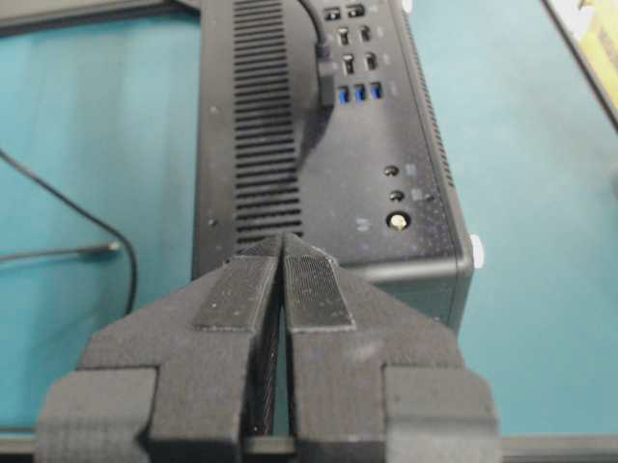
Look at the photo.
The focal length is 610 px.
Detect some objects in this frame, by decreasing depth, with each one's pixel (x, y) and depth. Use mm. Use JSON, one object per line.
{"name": "black cable", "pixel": [132, 258], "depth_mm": 500}
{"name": "black cable", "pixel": [97, 249], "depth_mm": 497}
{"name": "black computer case", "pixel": [366, 180], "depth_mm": 277}
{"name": "black cable", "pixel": [322, 37], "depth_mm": 271}

